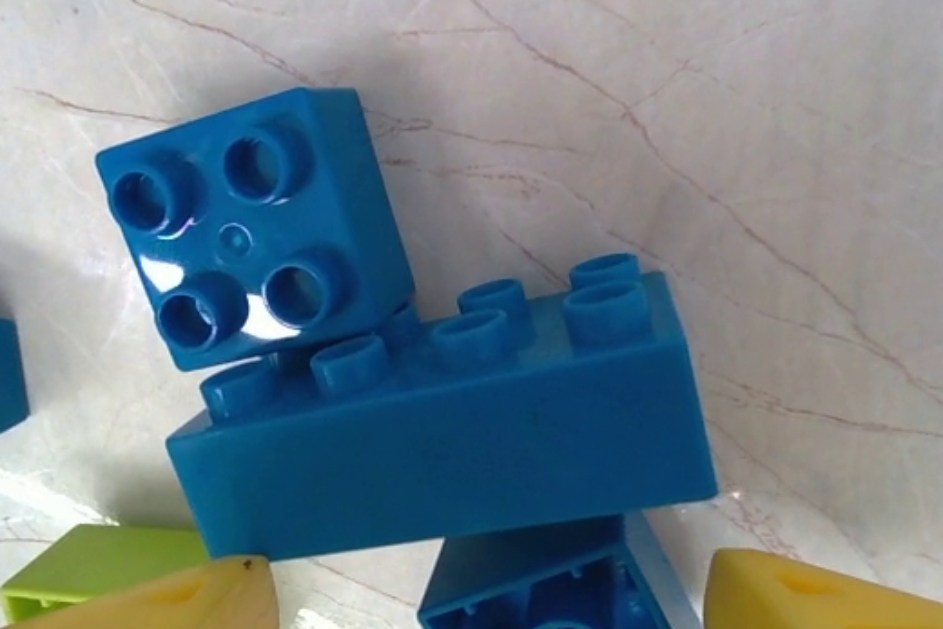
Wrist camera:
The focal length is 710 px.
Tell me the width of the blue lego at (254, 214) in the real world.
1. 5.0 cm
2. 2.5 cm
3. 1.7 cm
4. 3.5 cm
4. 3.5 cm

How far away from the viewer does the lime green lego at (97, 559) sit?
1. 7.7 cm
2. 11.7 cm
2. 11.7 cm

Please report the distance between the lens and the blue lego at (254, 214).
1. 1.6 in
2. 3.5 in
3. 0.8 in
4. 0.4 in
2. 3.5 in

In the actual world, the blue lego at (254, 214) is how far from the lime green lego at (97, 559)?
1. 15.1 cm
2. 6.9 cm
2. 6.9 cm

